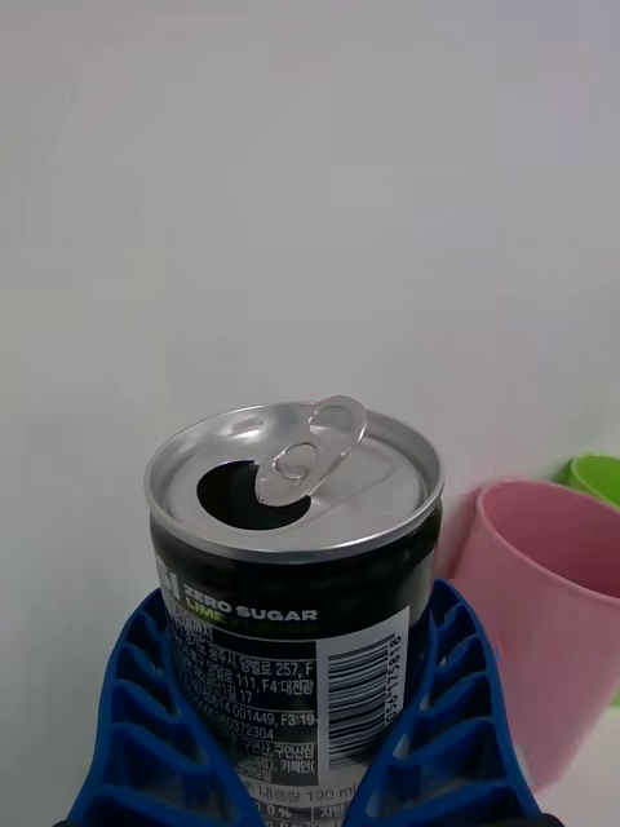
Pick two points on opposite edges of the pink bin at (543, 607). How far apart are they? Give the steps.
Physical size ≈ 25.7 cm
Edge pixels: (528, 481), (528, 777)
Apparent size = 777 - 481 = 296 px
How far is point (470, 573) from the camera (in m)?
0.42
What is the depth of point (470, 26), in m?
0.28
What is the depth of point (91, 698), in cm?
30.6
